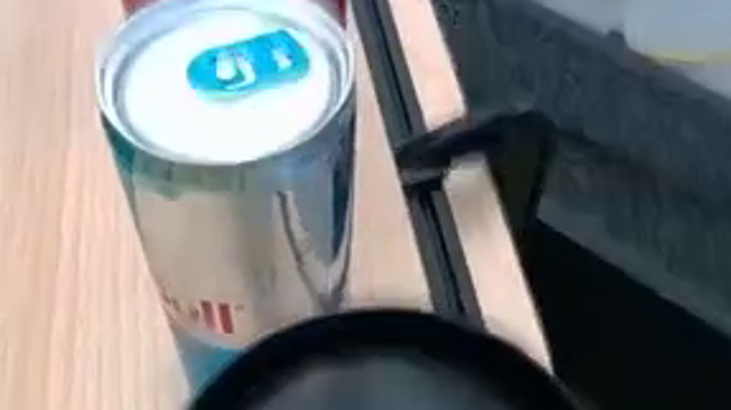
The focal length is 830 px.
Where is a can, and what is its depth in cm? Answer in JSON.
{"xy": [227, 64], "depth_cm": 16.5}
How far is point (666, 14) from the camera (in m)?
1.69
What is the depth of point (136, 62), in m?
0.17
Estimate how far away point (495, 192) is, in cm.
36.6
